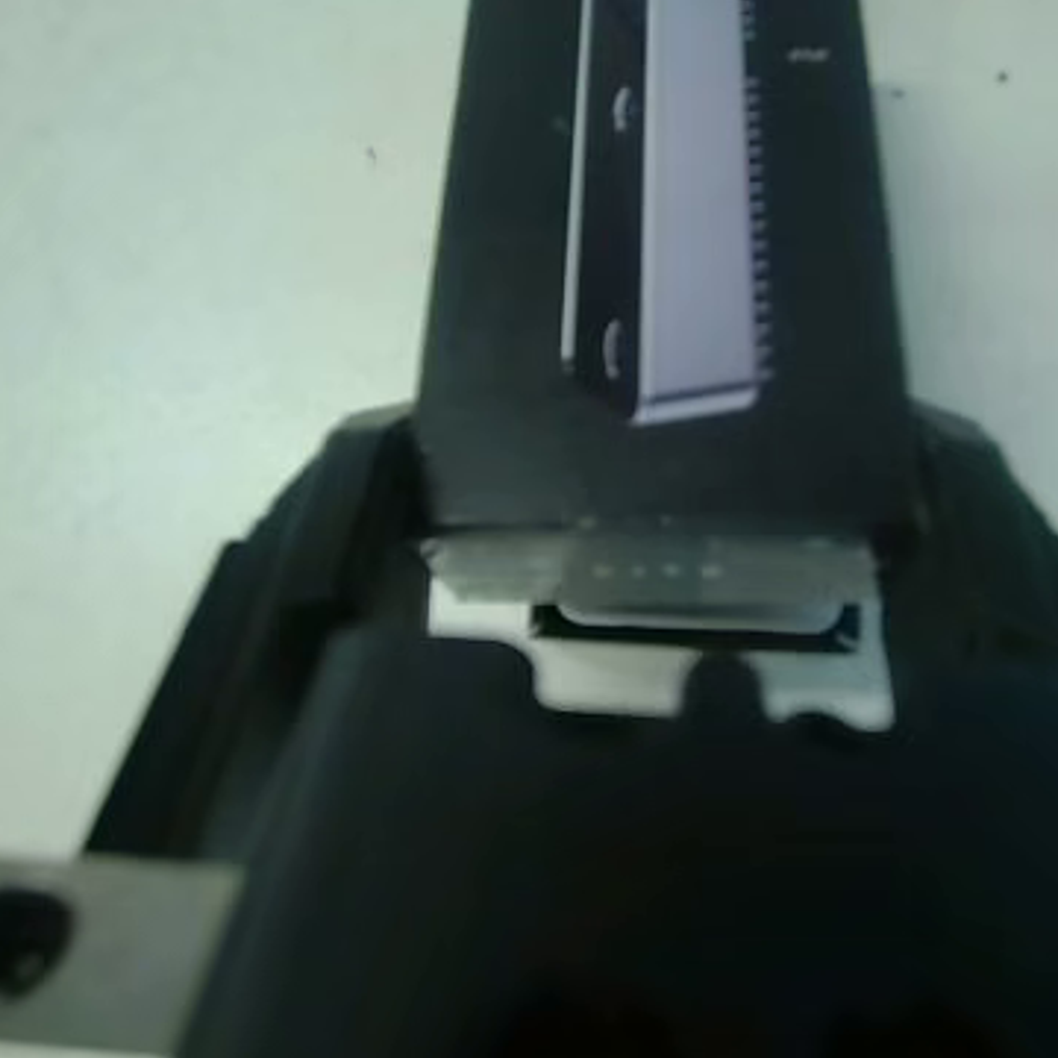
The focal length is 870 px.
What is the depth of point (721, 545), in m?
0.092
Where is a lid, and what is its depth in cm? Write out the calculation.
Pixel: (659, 224)
Edge pixels: (445, 210), (879, 188)
Apparent size = sqrt((879 - 445)**2 + (210 - 188)**2) = 435 px
Real size ~ 5.3 cm
Depth = focal length * real size / apparent size = 870 * 5.3 / 435 = 10.6 cm
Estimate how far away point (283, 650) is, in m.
0.071
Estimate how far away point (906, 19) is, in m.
0.171
